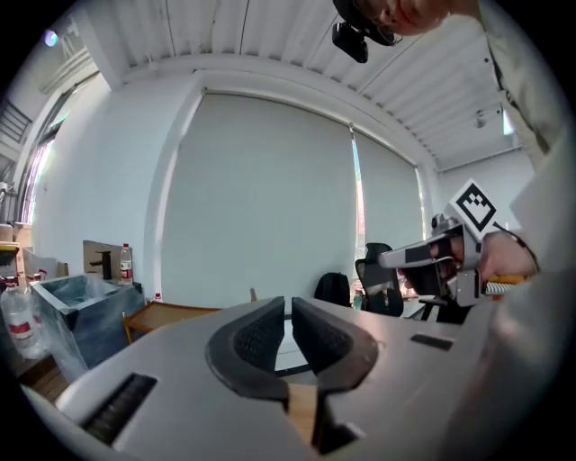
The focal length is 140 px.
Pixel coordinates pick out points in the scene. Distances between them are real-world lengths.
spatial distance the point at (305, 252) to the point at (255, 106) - 1611 mm
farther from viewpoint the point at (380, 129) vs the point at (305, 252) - the point at (380, 129)
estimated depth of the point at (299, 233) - 1180 mm
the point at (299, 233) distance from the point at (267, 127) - 1106 mm
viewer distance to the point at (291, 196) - 1182 mm
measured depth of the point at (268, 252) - 1084 mm
